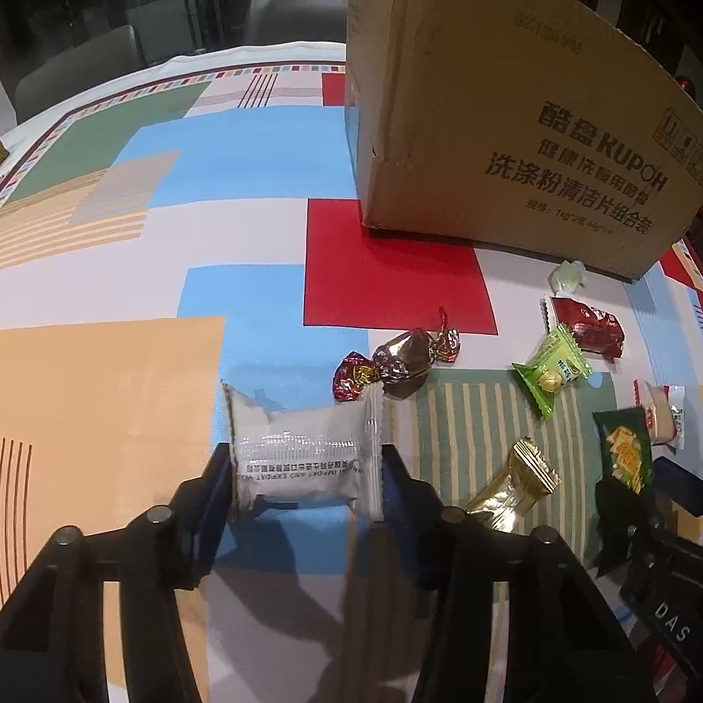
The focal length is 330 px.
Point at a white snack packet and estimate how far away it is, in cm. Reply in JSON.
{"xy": [313, 455], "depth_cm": 10.2}
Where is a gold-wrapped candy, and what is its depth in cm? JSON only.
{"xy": [526, 479], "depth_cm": 11.2}
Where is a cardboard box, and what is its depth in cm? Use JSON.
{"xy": [512, 123], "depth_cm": 8.7}
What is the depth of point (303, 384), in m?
0.137
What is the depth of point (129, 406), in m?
0.134
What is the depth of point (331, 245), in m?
0.164
